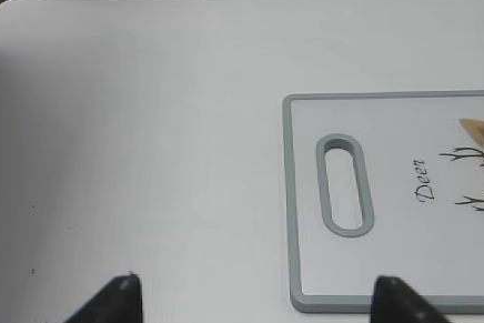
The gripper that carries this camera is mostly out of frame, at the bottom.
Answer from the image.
**Work out how far left or right the board near <407, 250> is from the claw. Round it.**
Right: 0.12m.

**Along the gripper's axis, how far is the board near <407, 250> ahead of the jaws? Round it.**
~0.26m.

